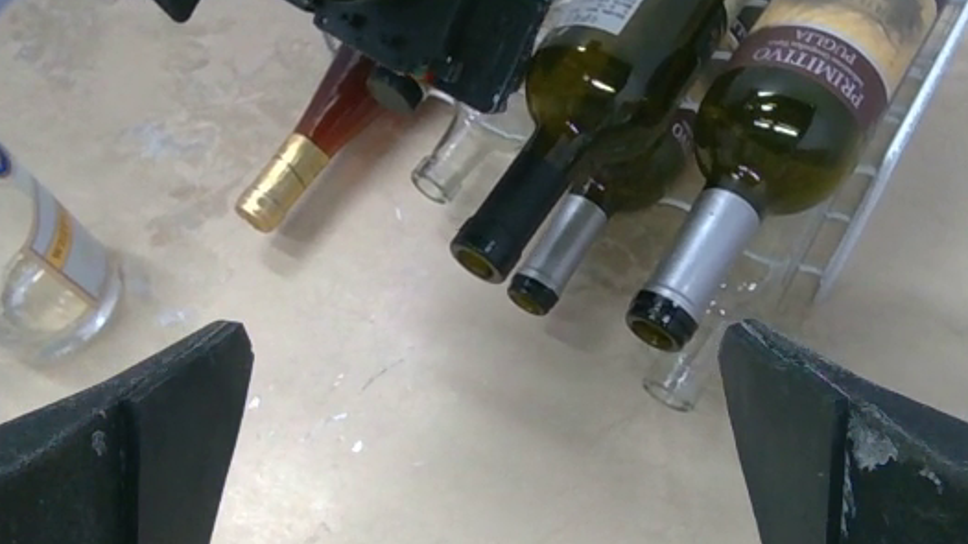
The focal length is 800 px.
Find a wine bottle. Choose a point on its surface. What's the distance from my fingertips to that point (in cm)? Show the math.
Where the fingertips would meet: pixel (483, 336), depth ≈ 15.0 cm
Wine bottle: pixel (795, 102), depth ≈ 33.8 cm
Forward = object depth − fingertip depth = 33.8 − 15.0 = 18.8 cm
Right of the fingertips ≈ 13.0 cm
Down from the fingertips ≈ -8.0 cm
Distance = √(forward² + right² + down²) = √(18.8² + 13.0² + (-8.0)²) = 24.2 cm
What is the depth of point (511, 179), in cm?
36.6
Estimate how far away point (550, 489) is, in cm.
43.9
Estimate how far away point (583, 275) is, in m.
0.50
